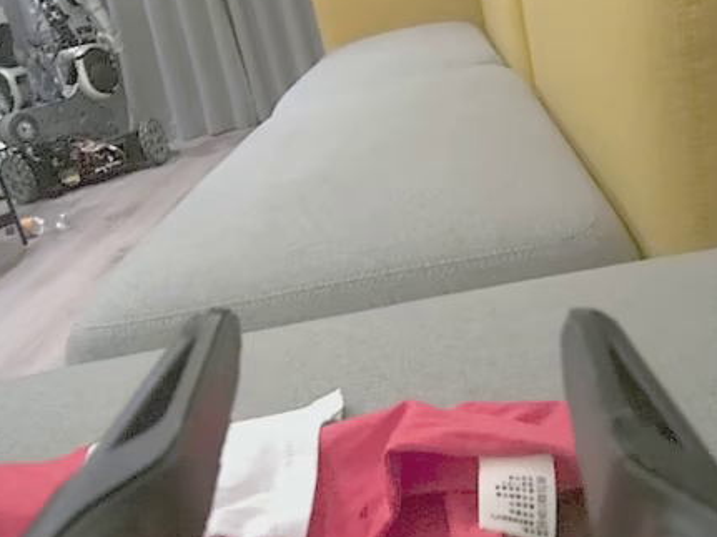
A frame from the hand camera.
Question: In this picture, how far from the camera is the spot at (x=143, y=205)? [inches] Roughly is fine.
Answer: 111 inches.

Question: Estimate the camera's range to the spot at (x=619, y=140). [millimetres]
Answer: 785 millimetres.

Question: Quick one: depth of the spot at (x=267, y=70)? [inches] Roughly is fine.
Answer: 153 inches.

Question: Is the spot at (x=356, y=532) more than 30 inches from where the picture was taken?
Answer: Nope.

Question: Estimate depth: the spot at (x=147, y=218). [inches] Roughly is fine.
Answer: 105 inches.

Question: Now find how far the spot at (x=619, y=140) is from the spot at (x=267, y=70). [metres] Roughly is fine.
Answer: 3.27 metres.

